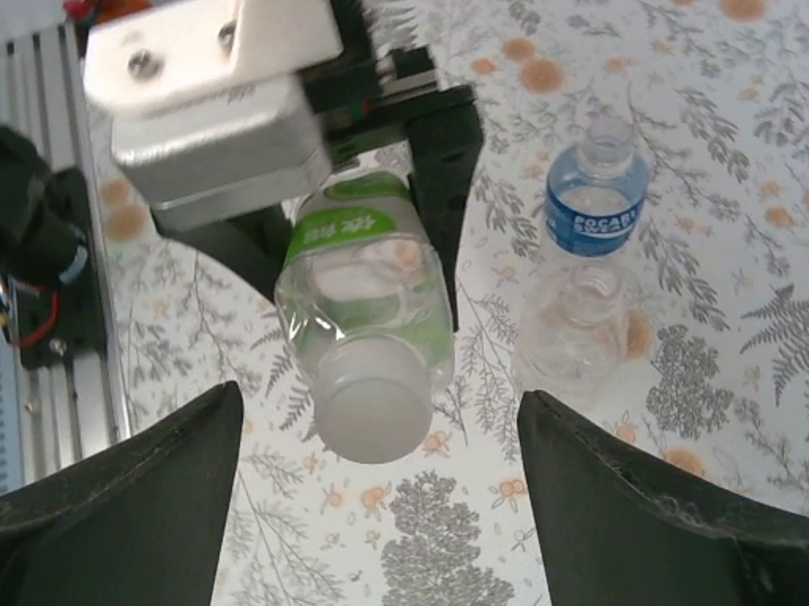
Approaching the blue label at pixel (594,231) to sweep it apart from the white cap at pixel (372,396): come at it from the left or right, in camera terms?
left
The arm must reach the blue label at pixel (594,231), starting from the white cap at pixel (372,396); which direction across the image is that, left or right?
right
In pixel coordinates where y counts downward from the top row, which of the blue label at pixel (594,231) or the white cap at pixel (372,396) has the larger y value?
the white cap
